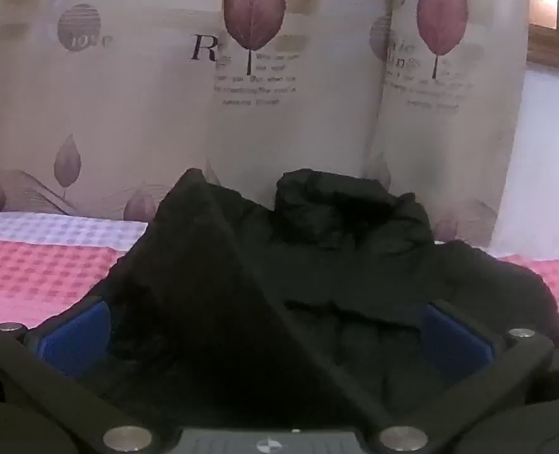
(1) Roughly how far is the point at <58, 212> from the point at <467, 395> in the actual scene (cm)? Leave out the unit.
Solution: 82.7
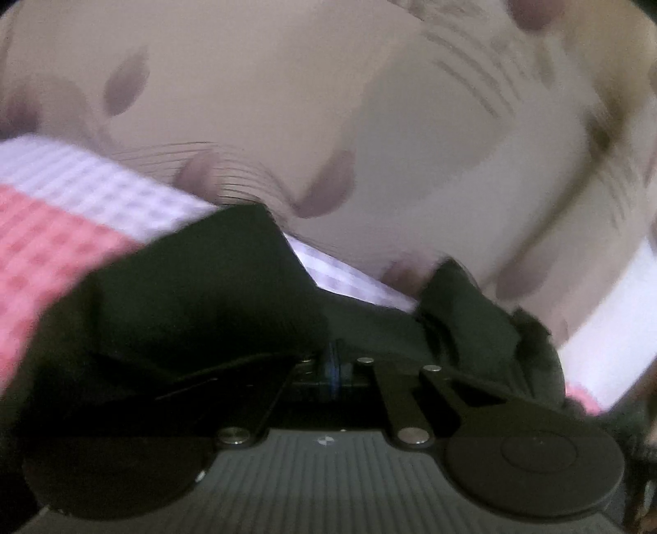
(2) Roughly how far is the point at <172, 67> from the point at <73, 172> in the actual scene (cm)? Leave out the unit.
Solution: 14.5
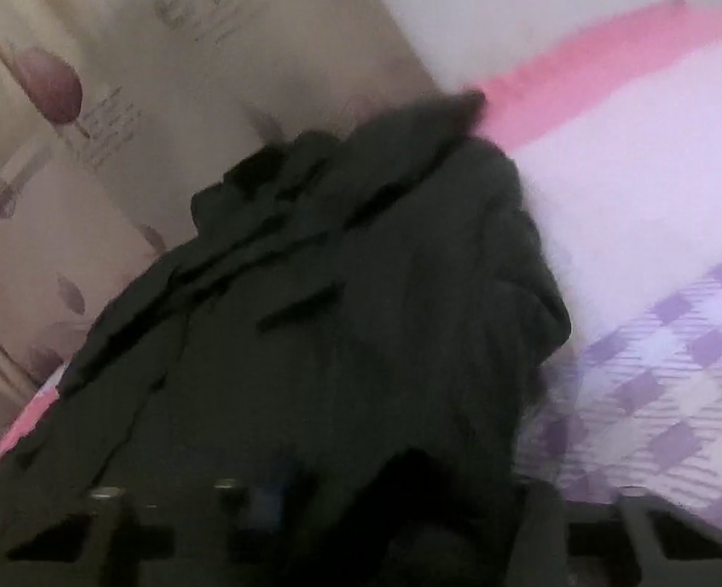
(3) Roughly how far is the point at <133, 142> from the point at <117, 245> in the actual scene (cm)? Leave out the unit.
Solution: 18.9
